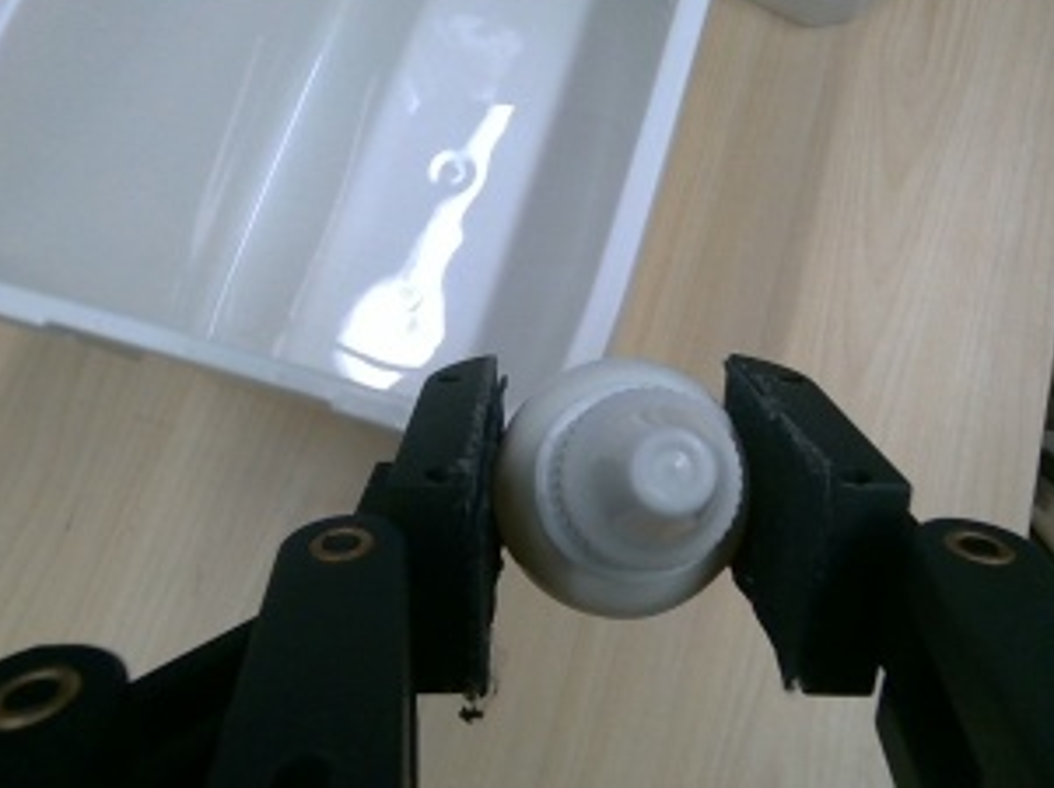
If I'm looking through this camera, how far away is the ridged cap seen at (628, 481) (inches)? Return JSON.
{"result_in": 3.1}
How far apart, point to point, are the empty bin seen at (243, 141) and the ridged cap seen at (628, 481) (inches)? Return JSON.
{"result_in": 11.6}
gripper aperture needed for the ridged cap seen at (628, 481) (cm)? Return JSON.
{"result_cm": 2.8}
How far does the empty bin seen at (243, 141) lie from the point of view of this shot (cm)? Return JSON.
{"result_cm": 31.8}
